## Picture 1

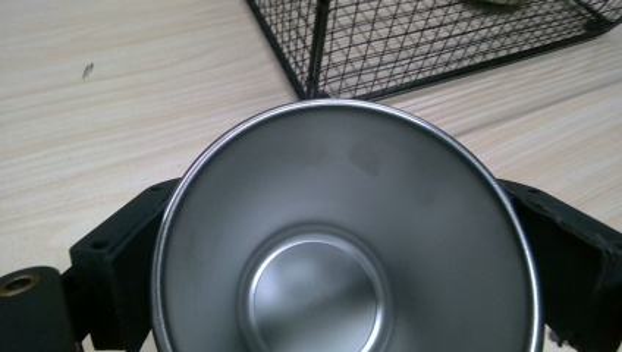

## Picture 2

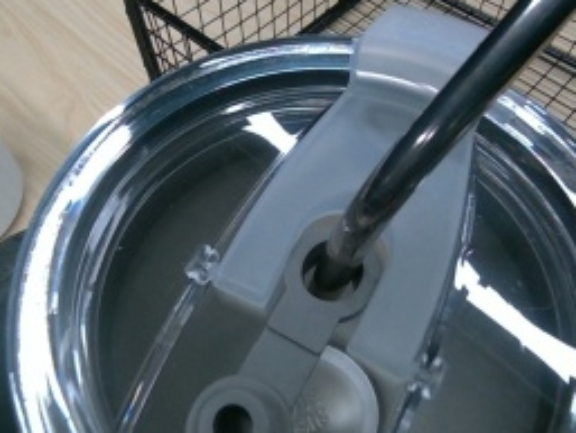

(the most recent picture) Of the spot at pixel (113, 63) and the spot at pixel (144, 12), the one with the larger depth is the spot at pixel (113, 63).
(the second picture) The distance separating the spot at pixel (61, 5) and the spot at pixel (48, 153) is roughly 138 millimetres.
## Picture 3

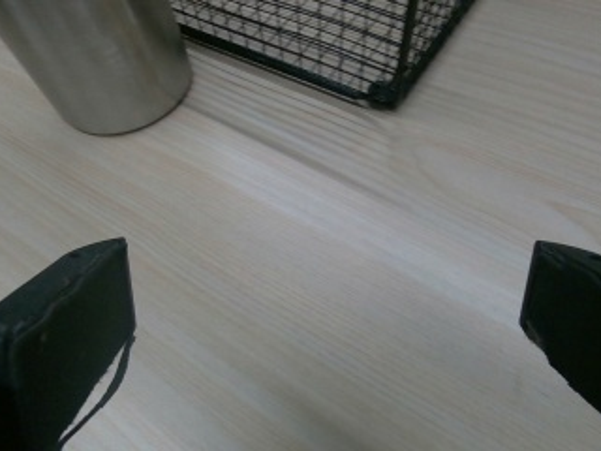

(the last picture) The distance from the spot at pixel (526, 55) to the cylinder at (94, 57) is 248 millimetres.
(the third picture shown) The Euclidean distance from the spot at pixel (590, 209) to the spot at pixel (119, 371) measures 225 millimetres.
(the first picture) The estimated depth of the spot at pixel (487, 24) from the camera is 301 millimetres.
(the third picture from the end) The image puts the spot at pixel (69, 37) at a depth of 255 millimetres.
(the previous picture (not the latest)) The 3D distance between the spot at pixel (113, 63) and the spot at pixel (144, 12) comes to 123 millimetres.
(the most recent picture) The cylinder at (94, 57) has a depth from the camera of 194 millimetres.
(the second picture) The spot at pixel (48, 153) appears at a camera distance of 282 millimetres.
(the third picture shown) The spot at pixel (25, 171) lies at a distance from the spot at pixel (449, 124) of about 241 millimetres.
